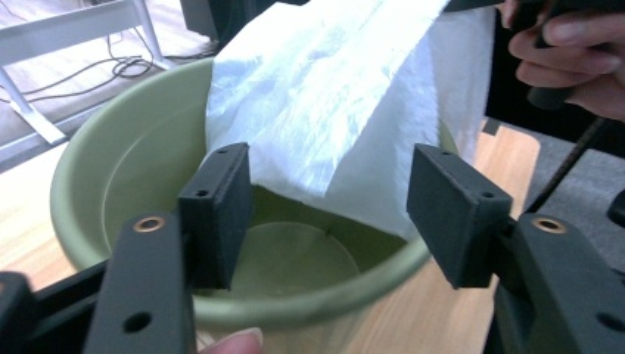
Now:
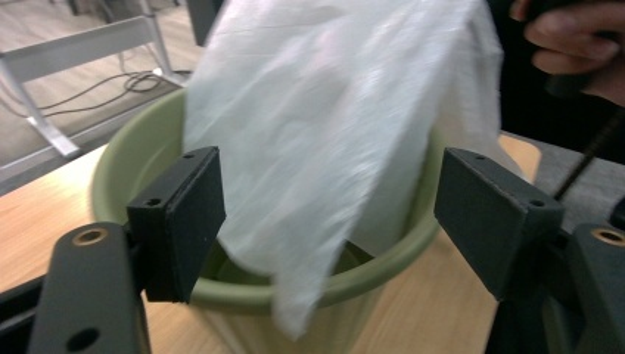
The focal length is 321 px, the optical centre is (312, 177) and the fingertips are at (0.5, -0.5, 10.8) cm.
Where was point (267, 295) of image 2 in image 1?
[265, 309]
